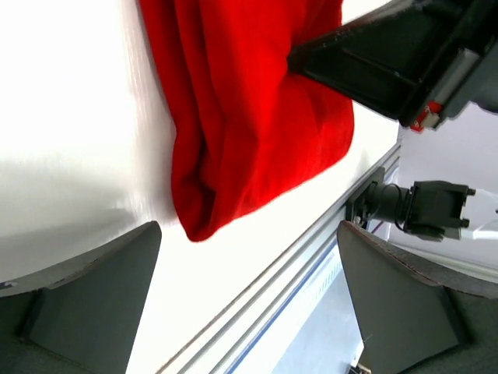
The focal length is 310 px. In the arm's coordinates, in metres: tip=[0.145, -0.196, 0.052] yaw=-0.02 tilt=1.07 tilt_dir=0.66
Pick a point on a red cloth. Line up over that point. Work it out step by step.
Red cloth: at (260, 128)
Going straight down, the gripper lands at: (219, 221)
Offset right in the image ≈ 0.014 m
Offset up in the image ≈ 0.046 m
Image right, in the arm's axes = (cos(yaw), sin(yaw)) = (cos(-0.02), sin(-0.02)) = (1.000, -0.020)
Image up, in the arm's axes = (-sin(yaw), cos(yaw)) = (0.020, 1.000)
Move = offset right · image right + offset up · image up = 0.014 · (1.000, -0.020) + 0.046 · (0.020, 1.000) = (0.015, 0.046) m
Target = tip + move = (0.145, -0.196) + (0.015, 0.046) = (0.160, -0.150) m
Distance to move = √(0.015² + 0.046²) = 0.048 m
Lined up before moving (within 0.02 m)? 0.048 ≥ 0.02, so no
